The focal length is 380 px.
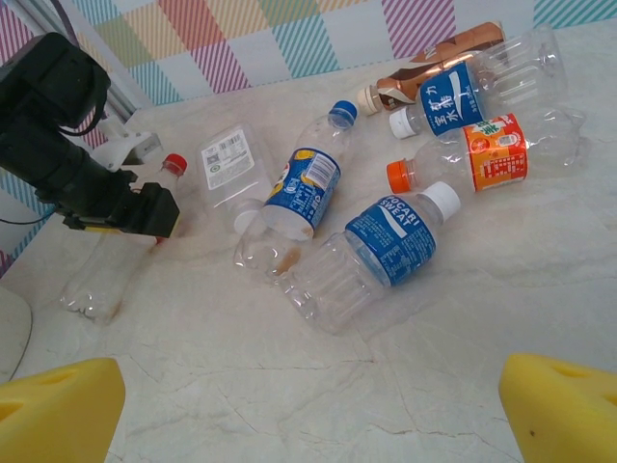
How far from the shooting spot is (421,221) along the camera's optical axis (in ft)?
0.939

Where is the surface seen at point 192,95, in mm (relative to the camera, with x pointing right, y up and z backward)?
(-223, 273, -753)

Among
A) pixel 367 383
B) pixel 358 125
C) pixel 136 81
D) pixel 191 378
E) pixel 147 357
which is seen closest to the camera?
pixel 367 383

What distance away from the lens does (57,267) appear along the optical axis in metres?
0.554

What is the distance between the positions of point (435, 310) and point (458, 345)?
0.033m

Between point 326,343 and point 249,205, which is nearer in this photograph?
point 326,343

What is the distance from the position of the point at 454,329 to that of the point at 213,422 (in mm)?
210

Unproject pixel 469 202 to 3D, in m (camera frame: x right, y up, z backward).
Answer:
(0.152, 0.028, -0.345)

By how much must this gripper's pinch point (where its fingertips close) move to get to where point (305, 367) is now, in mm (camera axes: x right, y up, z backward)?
(-1, -76, -219)

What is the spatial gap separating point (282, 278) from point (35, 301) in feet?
1.347

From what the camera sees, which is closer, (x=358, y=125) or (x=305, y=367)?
(x=305, y=367)

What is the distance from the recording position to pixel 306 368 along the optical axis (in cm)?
31.2

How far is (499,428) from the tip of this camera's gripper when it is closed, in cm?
20.9

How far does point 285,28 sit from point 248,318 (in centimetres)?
44.3

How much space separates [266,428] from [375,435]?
86 mm

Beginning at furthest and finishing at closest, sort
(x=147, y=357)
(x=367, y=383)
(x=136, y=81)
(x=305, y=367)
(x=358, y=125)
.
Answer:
(x=136, y=81) > (x=358, y=125) > (x=147, y=357) > (x=305, y=367) > (x=367, y=383)

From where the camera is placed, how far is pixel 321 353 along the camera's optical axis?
314 mm

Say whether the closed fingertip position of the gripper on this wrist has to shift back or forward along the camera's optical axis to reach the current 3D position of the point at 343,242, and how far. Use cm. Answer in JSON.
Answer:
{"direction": "forward", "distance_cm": 20.1}

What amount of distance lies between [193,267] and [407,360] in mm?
264

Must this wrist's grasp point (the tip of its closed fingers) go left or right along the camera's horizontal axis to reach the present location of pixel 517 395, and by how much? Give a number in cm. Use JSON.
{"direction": "right", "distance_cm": 4.8}

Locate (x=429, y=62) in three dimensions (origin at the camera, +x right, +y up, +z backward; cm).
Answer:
(13.5, 18.3, -40.5)

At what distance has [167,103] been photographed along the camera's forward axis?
79.2 centimetres

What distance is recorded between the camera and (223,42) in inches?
24.65

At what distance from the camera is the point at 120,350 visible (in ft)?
1.327

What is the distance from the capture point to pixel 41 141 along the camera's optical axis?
0.333 m

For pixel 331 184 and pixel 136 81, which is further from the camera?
pixel 136 81

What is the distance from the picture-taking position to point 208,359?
1.162 ft
